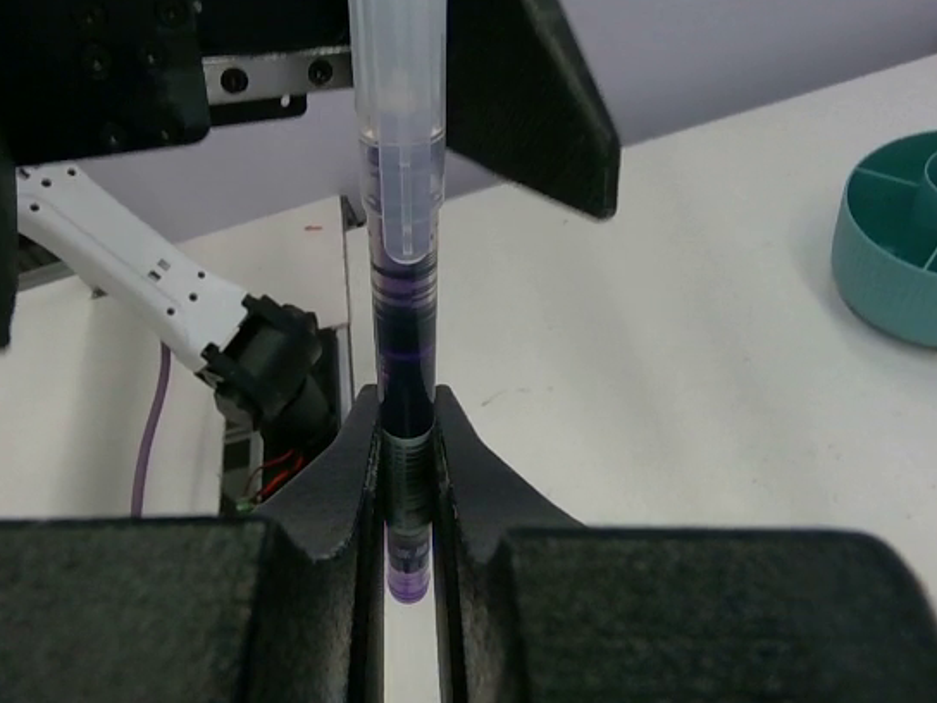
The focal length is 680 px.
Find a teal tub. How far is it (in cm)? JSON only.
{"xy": [893, 288], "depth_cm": 45.8}
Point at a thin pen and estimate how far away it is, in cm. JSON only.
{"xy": [402, 221], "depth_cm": 8.2}
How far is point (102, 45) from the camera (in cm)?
12.4
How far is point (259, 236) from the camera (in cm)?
78.3
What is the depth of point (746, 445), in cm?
49.0
